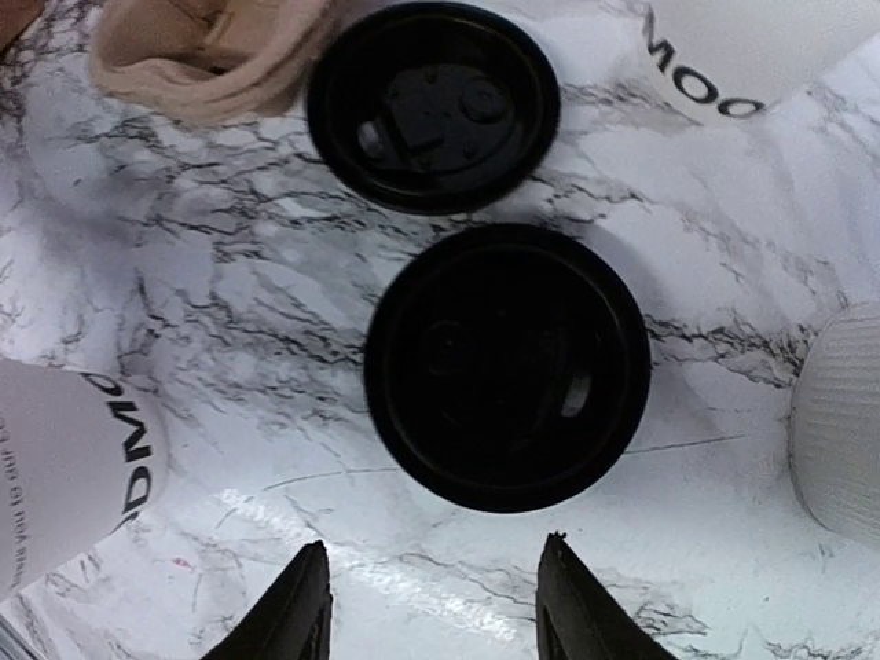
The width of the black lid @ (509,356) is 9.0 cm.
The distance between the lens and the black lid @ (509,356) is 15.8 cm.
